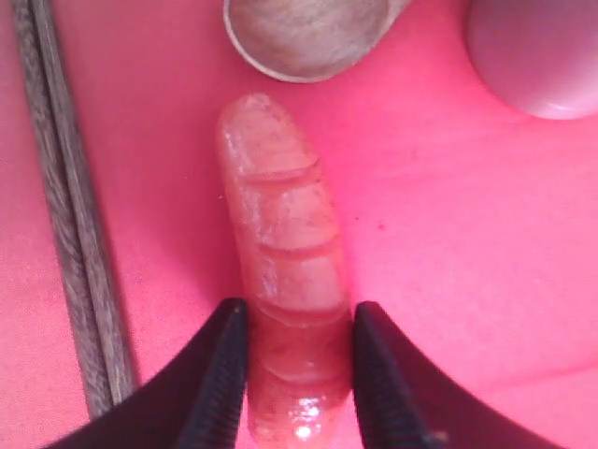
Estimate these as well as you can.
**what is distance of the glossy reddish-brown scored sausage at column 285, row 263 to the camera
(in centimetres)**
approximately 10.9 cm

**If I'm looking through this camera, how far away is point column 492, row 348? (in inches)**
approximately 5.4 in

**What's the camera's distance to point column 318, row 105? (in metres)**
approximately 0.146 m

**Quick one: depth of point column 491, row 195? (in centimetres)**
approximately 14.5 cm

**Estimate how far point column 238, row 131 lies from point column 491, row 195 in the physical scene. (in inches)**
approximately 3.2 in

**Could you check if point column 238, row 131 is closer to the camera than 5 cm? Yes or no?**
no

